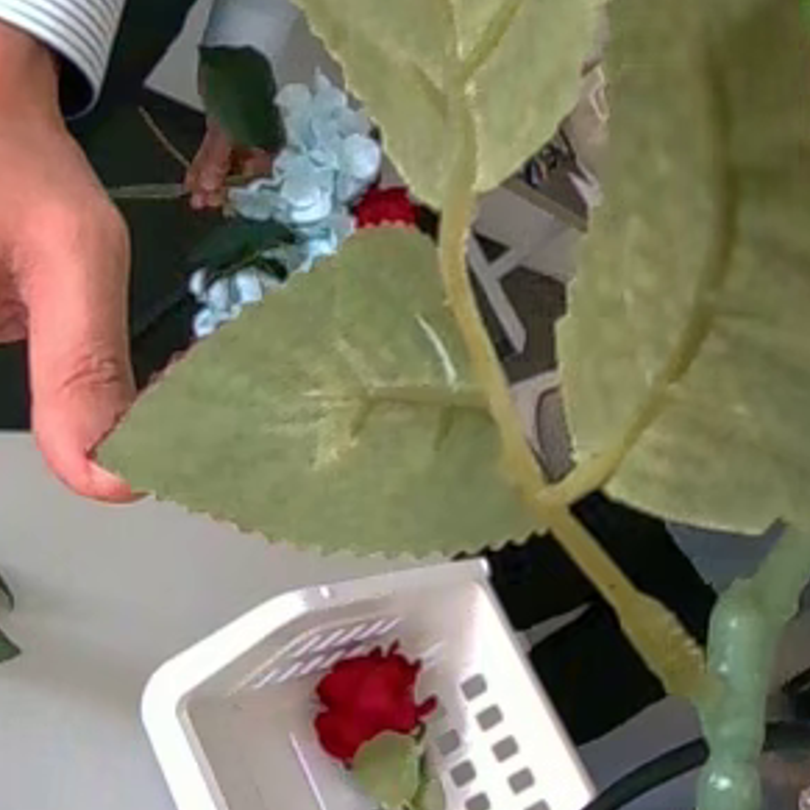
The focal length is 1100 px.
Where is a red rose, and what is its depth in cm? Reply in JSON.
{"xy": [379, 691], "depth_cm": 73.5}
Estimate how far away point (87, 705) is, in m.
0.614
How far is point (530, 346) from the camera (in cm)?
380.0
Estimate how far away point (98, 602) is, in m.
0.663
